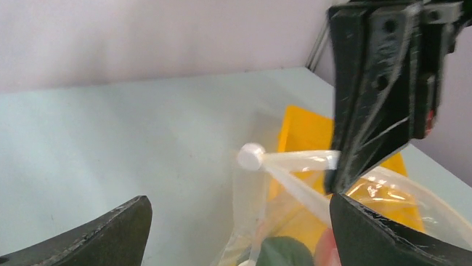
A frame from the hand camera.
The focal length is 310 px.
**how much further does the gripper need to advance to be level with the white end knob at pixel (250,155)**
approximately 1.8 inches

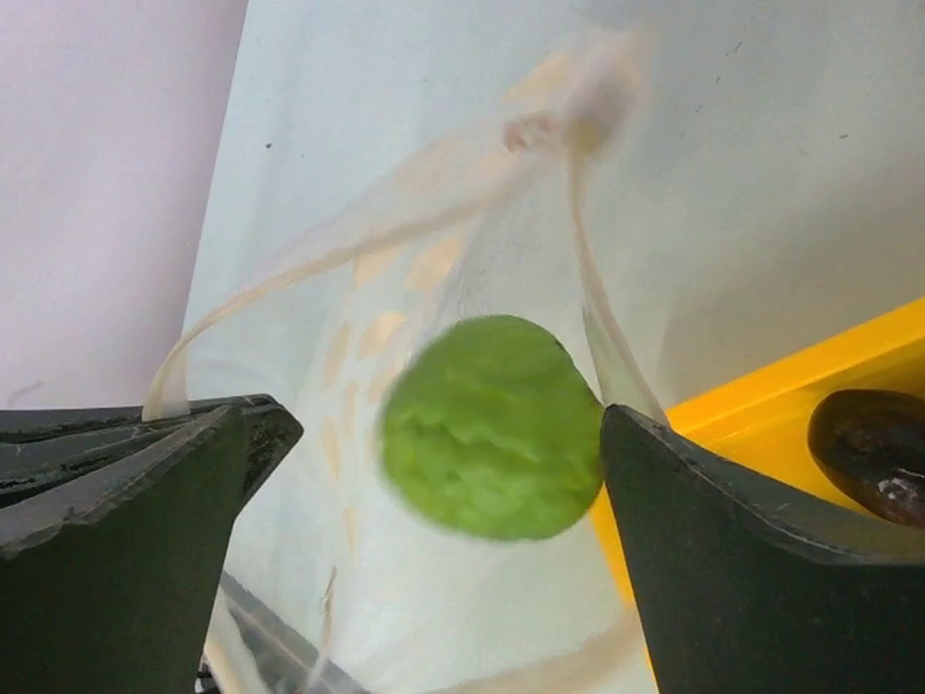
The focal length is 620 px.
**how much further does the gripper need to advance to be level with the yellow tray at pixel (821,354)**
approximately 2.0 inches

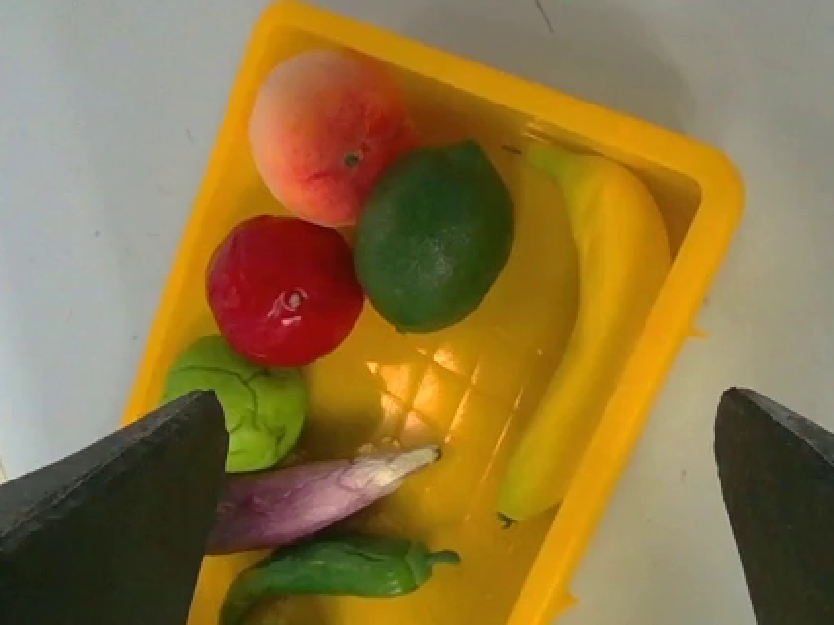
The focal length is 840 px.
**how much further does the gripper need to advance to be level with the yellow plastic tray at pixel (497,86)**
approximately 7.3 inches

